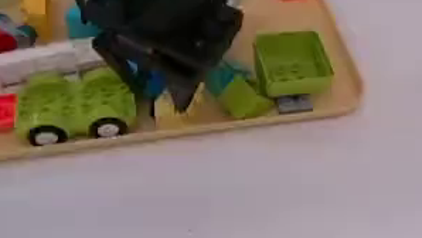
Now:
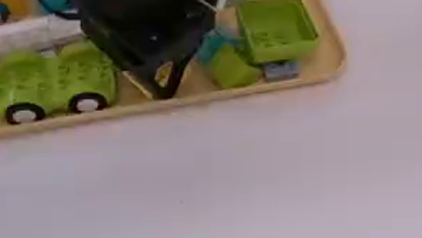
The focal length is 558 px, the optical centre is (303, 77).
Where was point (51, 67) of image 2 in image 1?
[75, 90]
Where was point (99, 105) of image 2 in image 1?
[120, 130]
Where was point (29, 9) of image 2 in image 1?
[55, 33]
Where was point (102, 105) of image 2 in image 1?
[122, 131]
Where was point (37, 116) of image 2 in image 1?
[59, 139]
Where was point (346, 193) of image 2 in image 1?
[358, 228]
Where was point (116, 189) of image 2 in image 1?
[132, 214]
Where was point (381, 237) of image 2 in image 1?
out of view
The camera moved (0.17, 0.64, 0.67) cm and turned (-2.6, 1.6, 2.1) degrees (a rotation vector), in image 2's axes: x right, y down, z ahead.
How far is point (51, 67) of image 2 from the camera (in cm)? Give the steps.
In image 1: (75, 90)
Lens distortion: small
With the camera's turn undone = (75, 90) rotated by (2.6, -1.6, -2.1) degrees = (57, 73)
Shift in x = 57 − 51 = 6 px, too small to triangulate
Depth by eye ≈ 46.5 cm
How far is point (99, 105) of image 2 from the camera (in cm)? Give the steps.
In image 1: (120, 130)
Lens distortion: small
With the camera's turn undone = (120, 130) rotated by (2.6, -1.6, -2.1) degrees = (105, 112)
Shift in y = 112 − 105 = 7 px, too small to triangulate
Depth by eye ≈ 46.1 cm
